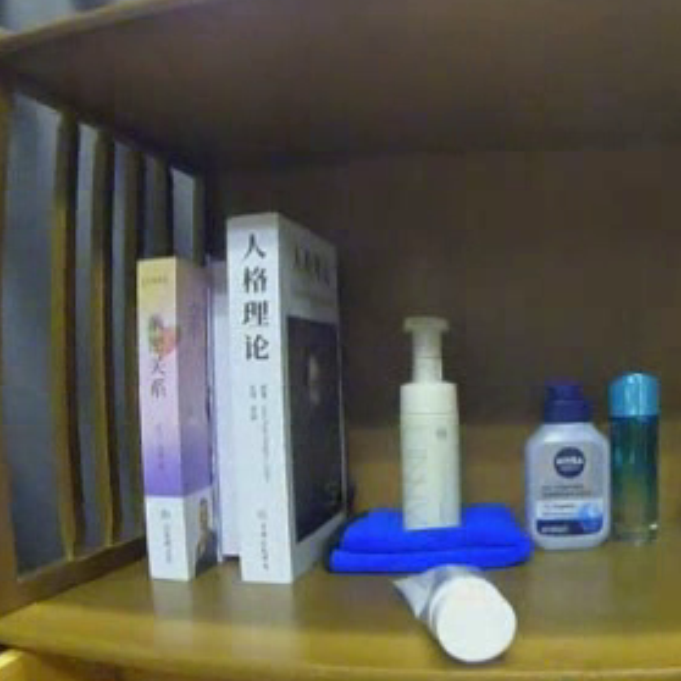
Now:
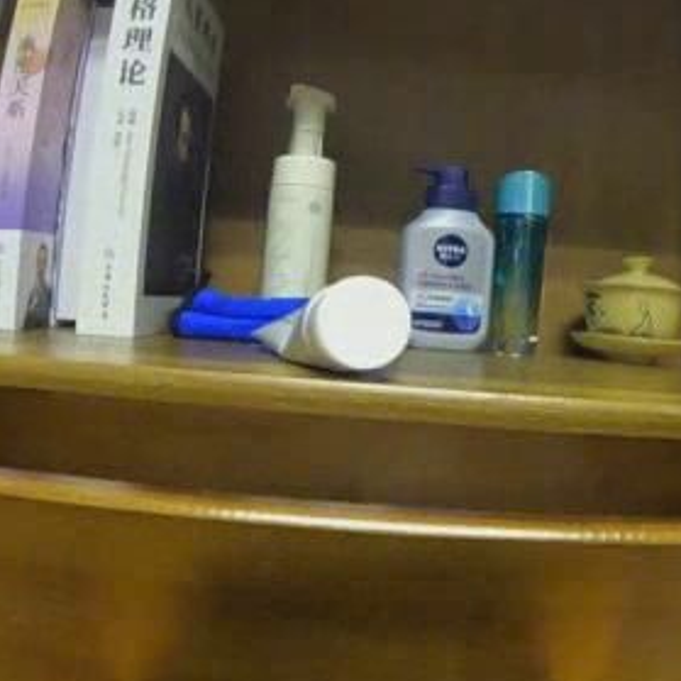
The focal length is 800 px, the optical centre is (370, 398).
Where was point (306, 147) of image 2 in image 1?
[427, 374]
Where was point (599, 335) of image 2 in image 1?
out of view
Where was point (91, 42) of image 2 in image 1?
[214, 301]
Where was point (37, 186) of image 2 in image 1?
[190, 455]
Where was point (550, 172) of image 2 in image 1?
[656, 363]
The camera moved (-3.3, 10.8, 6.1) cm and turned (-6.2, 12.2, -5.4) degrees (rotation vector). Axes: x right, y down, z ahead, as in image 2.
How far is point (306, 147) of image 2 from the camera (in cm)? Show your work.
In image 1: (427, 374)
Lens distortion: too large to triangulate
Depth by eye ≈ 53.6 cm
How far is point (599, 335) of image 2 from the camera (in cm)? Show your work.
In image 1: out of view, so can't triangulate
Depth by eye ≈ 55.2 cm
